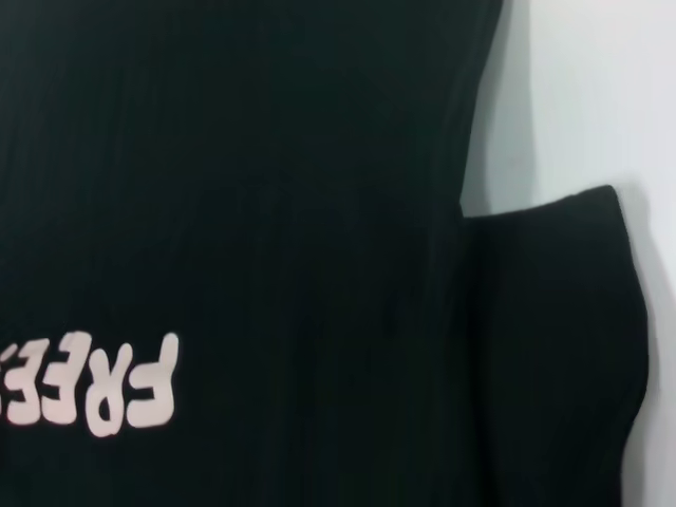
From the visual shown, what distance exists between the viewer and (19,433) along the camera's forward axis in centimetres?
38.7

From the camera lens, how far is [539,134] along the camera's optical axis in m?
0.248

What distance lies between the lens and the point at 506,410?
0.727 feet

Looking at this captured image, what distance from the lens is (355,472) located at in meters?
0.247

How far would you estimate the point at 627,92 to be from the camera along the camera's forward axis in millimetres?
232

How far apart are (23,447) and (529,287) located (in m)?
0.313

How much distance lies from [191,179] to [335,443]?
0.180m

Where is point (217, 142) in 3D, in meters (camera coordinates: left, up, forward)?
(0.072, 0.063, 0.360)

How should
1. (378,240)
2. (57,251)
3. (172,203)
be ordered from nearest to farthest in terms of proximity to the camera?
(378,240)
(172,203)
(57,251)

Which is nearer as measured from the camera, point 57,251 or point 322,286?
point 322,286

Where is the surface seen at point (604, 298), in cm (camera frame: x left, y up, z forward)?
(-8.6, -1.4, 21.4)

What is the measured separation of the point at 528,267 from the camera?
0.232 m

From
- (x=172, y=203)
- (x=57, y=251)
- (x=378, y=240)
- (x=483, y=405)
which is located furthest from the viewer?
(x=57, y=251)

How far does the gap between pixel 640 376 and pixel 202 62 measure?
302 mm

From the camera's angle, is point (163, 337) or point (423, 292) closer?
point (423, 292)

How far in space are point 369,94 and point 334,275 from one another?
0.291 ft

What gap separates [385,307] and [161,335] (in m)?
0.139

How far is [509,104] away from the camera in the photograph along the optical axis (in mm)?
259

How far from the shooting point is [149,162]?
0.392 metres

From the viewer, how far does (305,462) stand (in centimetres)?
26.1

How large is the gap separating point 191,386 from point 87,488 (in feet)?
0.283

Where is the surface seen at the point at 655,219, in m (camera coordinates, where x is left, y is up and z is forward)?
(-0.103, 0.012, 0.214)

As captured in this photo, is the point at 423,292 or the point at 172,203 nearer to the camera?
the point at 423,292
